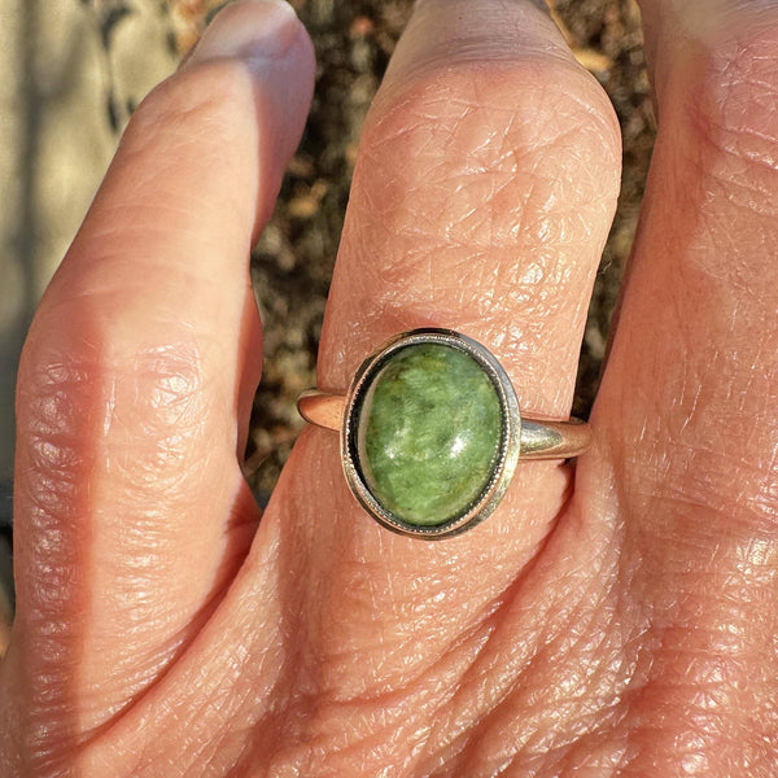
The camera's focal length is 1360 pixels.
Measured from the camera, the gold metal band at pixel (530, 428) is 9.6 cm away.
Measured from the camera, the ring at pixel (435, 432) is 9.3 cm away.
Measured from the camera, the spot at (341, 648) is 10.4 cm away.
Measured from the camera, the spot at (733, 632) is 9.8 cm away.
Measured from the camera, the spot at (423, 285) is 10.2 cm away.
